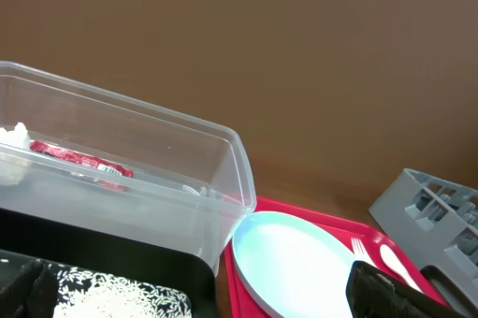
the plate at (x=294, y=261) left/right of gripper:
right
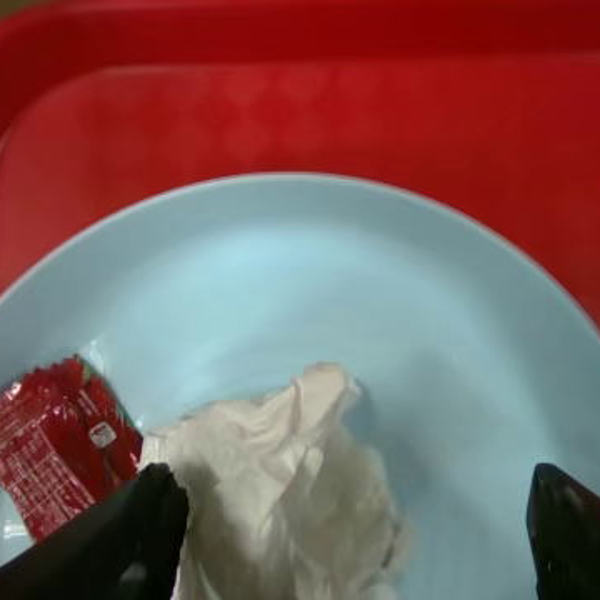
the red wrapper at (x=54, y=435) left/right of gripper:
left
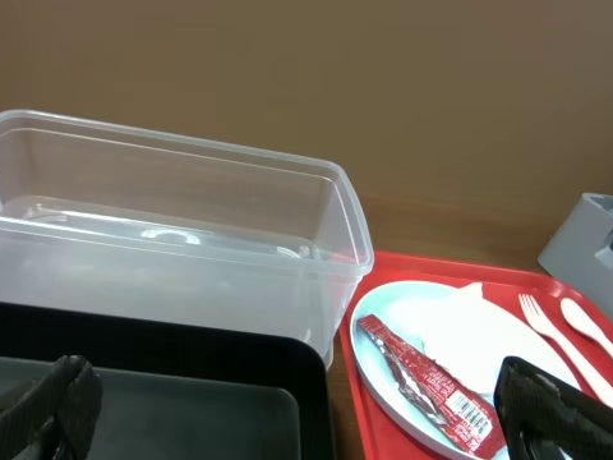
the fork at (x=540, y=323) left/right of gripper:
right
